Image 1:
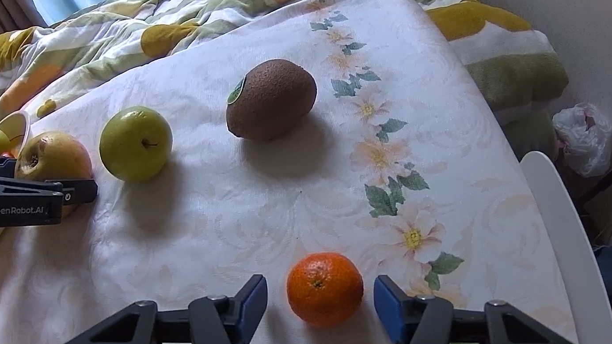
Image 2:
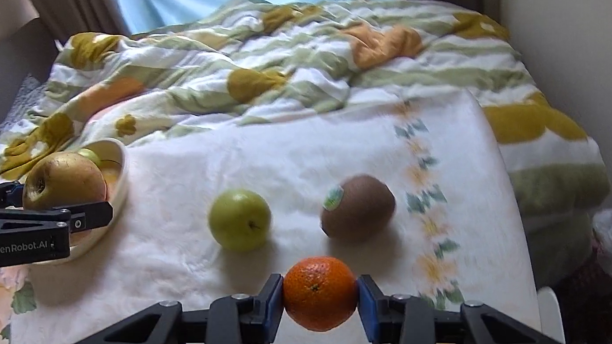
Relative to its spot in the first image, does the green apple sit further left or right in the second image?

Right

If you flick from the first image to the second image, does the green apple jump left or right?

Right

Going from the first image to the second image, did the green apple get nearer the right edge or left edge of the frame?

Right edge

